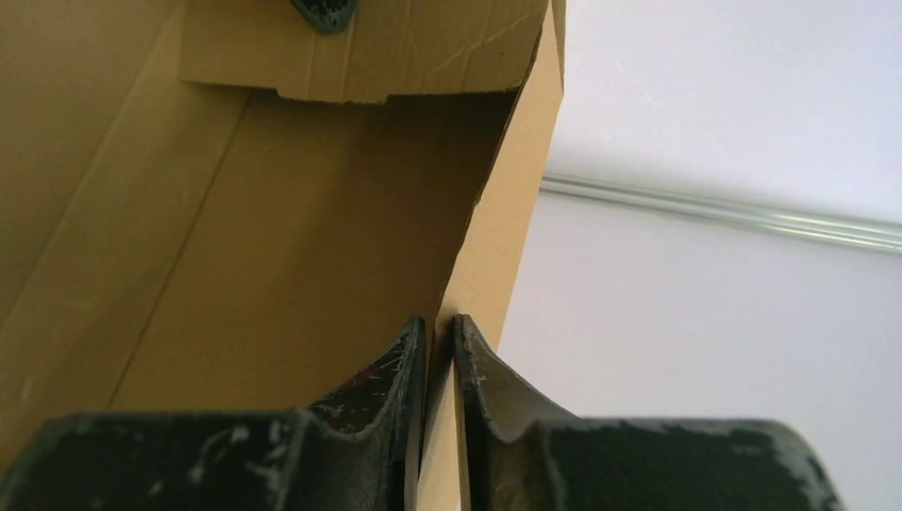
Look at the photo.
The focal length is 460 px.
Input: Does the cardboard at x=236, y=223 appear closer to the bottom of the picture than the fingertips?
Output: no
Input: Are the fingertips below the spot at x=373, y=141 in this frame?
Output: yes
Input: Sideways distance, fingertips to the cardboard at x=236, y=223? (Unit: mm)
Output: 92 millimetres to the left
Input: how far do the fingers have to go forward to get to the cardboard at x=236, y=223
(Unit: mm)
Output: 64 millimetres
